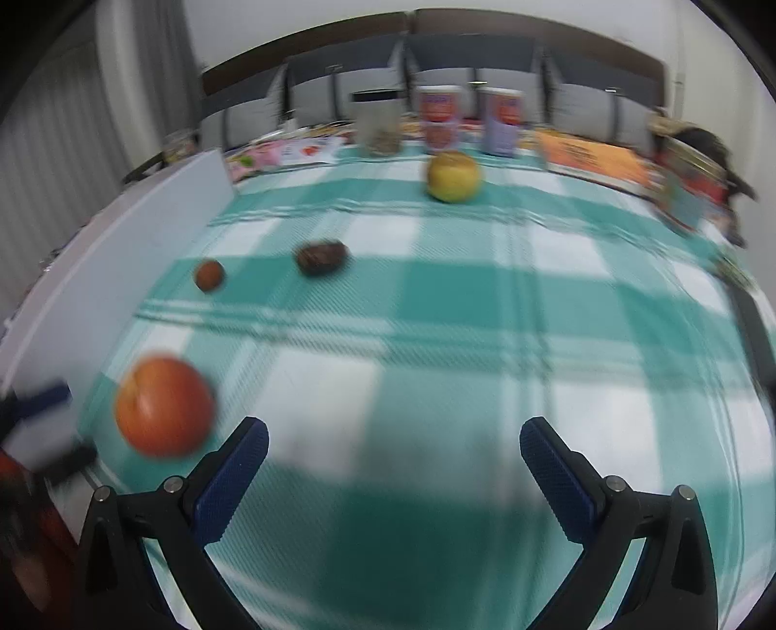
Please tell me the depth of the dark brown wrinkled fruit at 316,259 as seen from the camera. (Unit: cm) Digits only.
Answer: 21.9
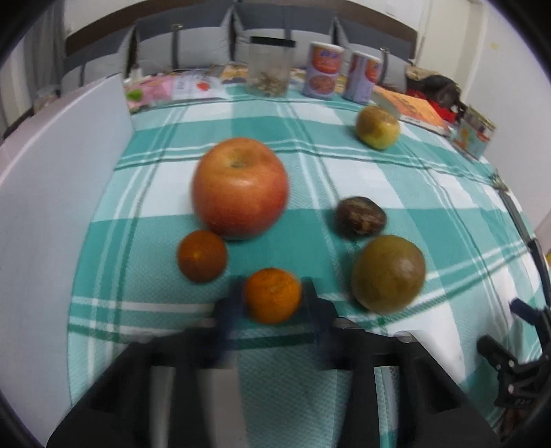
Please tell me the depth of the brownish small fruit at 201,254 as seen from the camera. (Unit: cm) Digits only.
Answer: 11.1
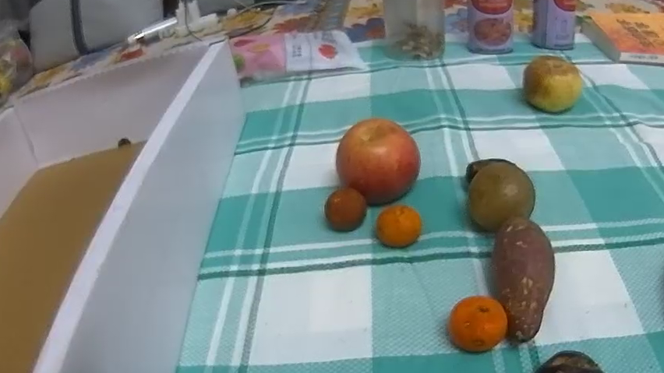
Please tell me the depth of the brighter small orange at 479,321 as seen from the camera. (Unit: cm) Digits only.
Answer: 25.5
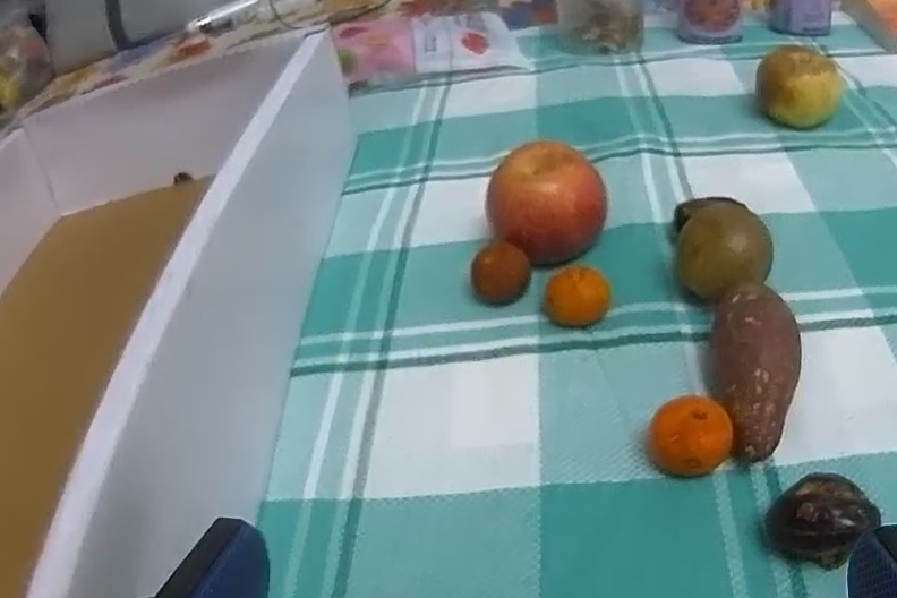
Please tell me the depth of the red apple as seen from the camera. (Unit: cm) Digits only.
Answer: 35.4
